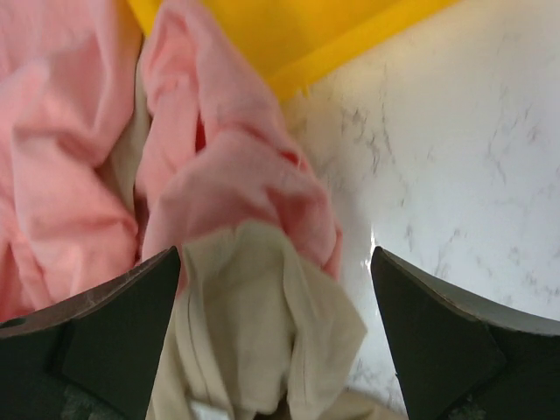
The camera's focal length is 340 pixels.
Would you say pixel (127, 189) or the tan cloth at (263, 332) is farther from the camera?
Probably pixel (127, 189).
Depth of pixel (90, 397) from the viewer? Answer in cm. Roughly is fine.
8 cm, roughly.
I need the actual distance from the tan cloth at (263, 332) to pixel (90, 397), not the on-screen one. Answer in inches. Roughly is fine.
Just about 4 in.
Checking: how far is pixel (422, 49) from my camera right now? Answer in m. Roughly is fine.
Somewhere near 0.22 m.
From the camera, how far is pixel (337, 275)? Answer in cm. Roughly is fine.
Depth: 21 cm.
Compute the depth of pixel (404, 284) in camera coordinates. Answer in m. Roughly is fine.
0.11 m, roughly.
